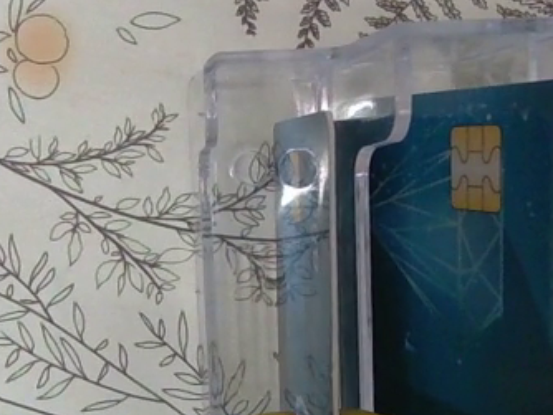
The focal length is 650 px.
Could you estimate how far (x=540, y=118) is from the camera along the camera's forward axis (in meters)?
0.073

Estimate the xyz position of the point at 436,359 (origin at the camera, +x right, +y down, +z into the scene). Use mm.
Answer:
(22, 21, 90)

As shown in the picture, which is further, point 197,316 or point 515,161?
point 197,316

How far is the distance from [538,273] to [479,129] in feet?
0.063

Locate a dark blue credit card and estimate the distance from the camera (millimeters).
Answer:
[535,278], 75 millimeters

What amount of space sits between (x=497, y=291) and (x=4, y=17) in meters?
0.104

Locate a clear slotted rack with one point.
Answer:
[254, 129]

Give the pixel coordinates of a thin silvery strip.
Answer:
(303, 278)

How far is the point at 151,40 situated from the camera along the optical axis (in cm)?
12.7

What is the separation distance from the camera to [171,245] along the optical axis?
13.2cm

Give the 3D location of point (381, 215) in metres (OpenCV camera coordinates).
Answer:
(0.016, 0.001, 0.096)

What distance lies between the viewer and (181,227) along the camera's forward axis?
13.1cm

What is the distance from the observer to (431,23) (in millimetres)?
126

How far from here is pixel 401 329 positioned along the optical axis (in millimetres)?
95

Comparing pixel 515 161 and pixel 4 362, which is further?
pixel 4 362

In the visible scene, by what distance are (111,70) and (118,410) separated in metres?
0.069

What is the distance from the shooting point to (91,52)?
5.01 inches

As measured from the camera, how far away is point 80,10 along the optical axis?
126mm
